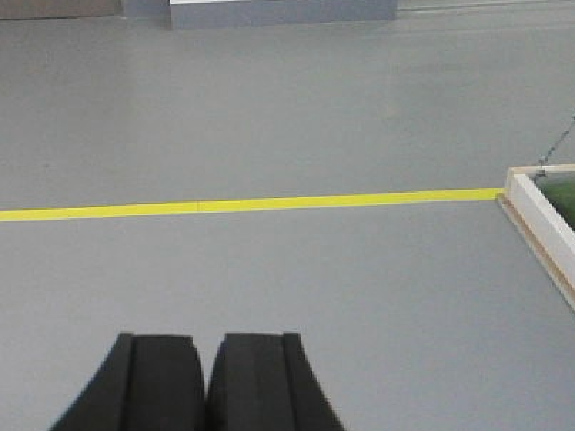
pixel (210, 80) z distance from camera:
2.51 m
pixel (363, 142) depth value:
2.12 m
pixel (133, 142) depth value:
2.12 m
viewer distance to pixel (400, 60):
2.65 m
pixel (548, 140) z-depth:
2.12 m
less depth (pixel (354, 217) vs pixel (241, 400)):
pixel (241, 400)
